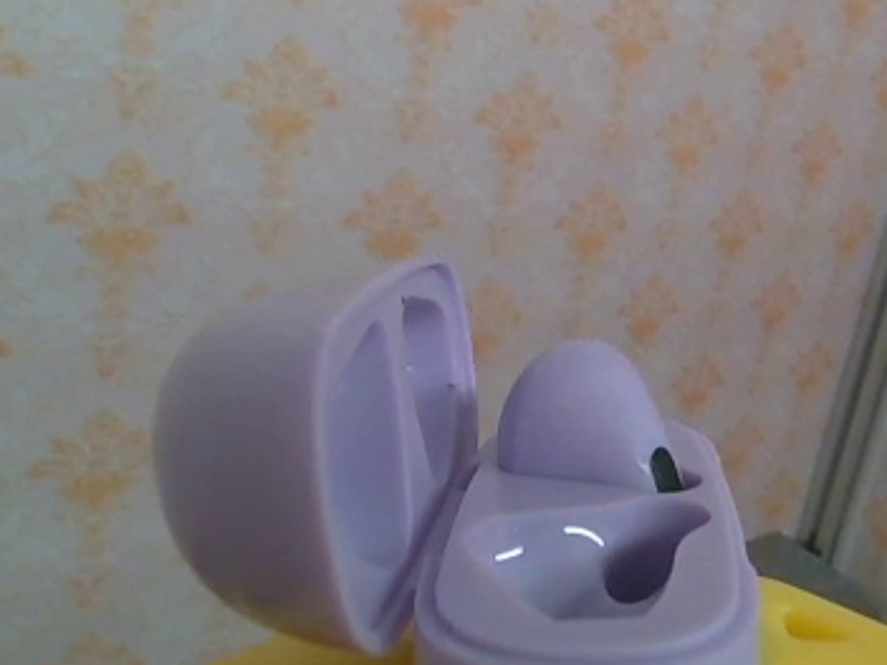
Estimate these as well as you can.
(1) So that the arms' paths don't cross, which object should the right-hand arm in the image handle, the lid or the lilac earbud at x=579, y=420?
Solution: the lilac earbud
(2) Which side of the lilac earbud at x=579, y=420 would you tap to send it toward the middle of the picture, right or left?
Solution: right
